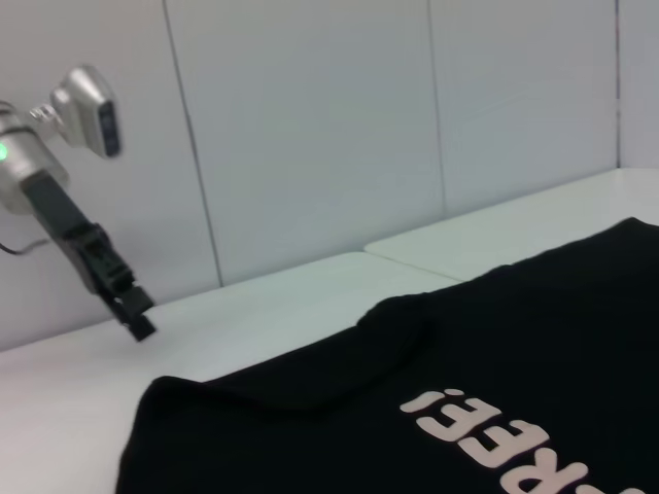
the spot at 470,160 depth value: 1.044 m
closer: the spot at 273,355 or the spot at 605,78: the spot at 273,355
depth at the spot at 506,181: 1.092 m
